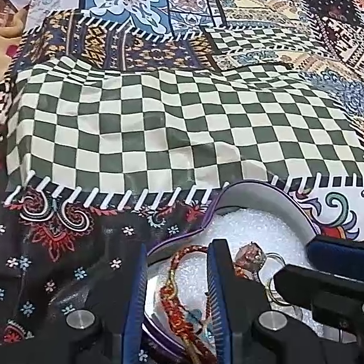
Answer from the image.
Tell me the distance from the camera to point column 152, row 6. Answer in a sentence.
The distance from the camera to point column 152, row 6 is 18.5 inches.
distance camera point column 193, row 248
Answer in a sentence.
The z-distance from the camera to point column 193, row 248 is 6.8 inches.
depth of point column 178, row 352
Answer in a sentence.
The estimated depth of point column 178, row 352 from the camera is 5.4 inches.
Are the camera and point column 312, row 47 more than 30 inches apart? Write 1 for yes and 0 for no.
0
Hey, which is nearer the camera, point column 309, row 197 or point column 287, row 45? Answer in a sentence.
In this photo, of point column 309, row 197 and point column 287, row 45, the one closer to the camera is point column 309, row 197.
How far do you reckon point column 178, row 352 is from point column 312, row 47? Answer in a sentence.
The segment joining point column 178, row 352 and point column 312, row 47 has a length of 17.5 inches.
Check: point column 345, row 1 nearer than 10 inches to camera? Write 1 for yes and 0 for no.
0
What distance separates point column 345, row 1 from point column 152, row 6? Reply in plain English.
Straight-line distance, point column 345, row 1 to point column 152, row 6: 16.3 inches.
